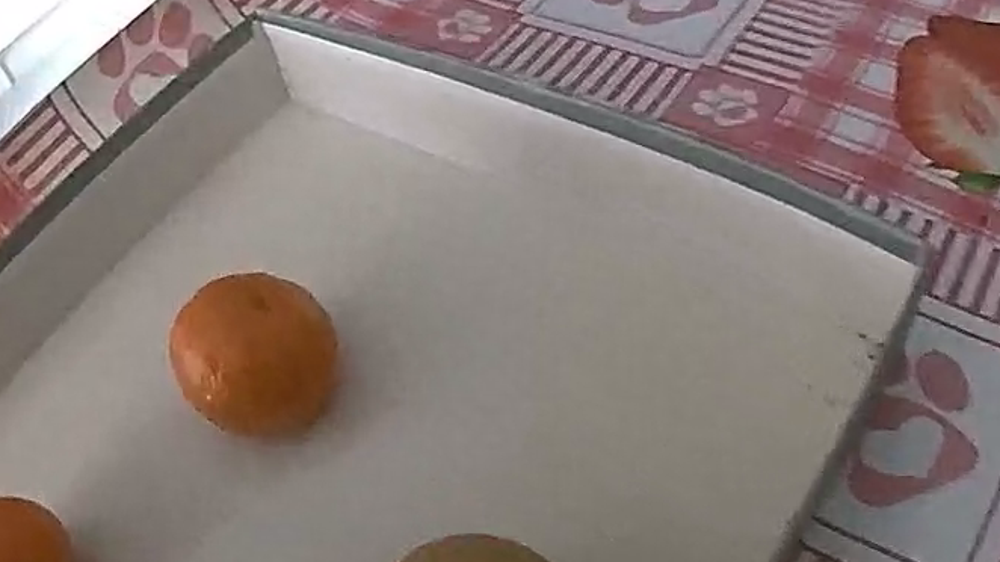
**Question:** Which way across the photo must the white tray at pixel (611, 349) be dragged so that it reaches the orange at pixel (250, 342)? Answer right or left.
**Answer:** Left

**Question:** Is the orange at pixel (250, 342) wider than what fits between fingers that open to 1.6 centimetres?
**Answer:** Yep

